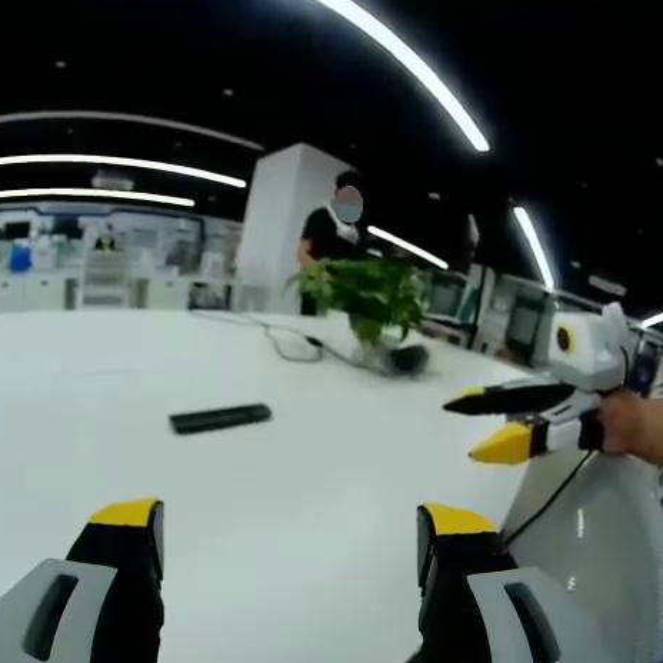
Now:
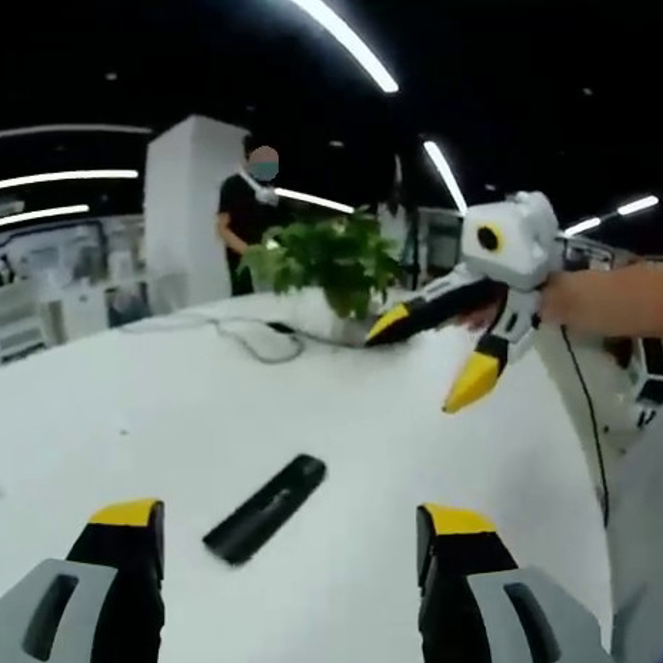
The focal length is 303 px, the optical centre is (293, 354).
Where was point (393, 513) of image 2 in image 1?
[295, 453]
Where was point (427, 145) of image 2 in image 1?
[517, 210]
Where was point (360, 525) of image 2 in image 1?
[268, 449]
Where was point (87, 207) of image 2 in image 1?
[193, 203]
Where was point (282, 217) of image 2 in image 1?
[356, 254]
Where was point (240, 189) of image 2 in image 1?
[325, 221]
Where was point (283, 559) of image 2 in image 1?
[208, 443]
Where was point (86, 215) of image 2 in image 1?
[190, 210]
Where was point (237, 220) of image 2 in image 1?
[316, 249]
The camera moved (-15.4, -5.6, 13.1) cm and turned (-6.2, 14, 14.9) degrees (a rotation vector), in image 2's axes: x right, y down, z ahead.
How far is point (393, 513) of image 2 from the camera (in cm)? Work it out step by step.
Same point in image 1: (295, 453)
Lens distortion: too large to triangulate
Depth by eye ≈ 24.5 cm
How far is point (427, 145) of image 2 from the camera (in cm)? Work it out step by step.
Same point in image 1: (517, 210)
Lens distortion: too large to triangulate
Depth by eye ≈ 273.4 cm
